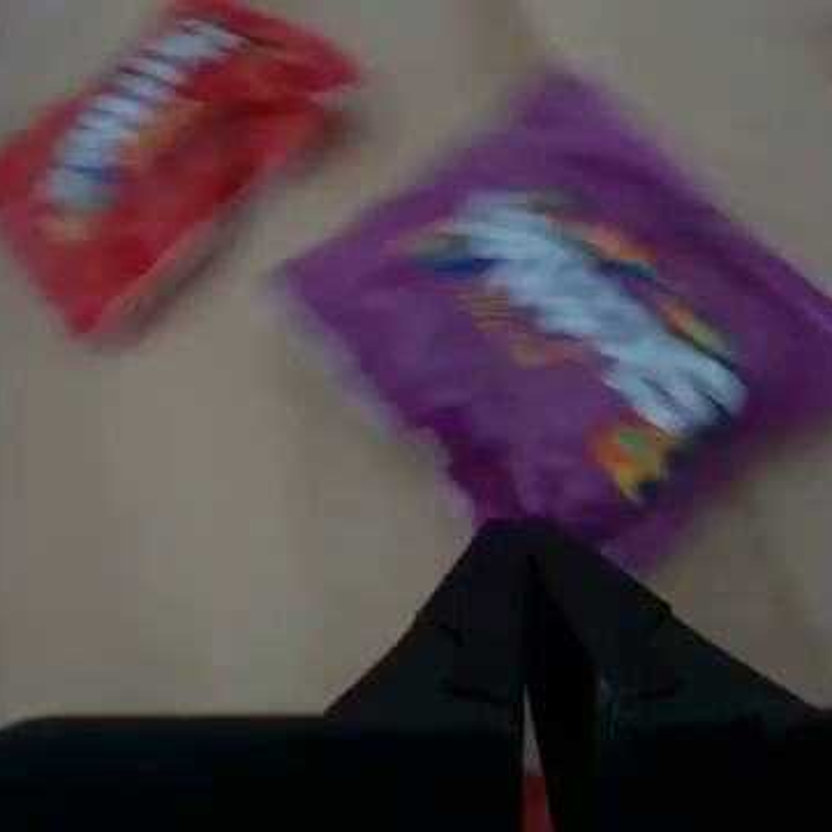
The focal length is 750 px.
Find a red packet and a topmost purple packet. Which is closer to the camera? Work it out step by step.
Red packet: at (114, 186), depth ≈ 15.7 cm
Topmost purple packet: at (576, 327), depth ≈ 12.2 cm
Comparison: 12.2 < 15.7
Answer: topmost purple packet
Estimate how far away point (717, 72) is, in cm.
14.7
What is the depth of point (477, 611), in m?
0.07
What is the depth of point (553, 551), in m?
0.09
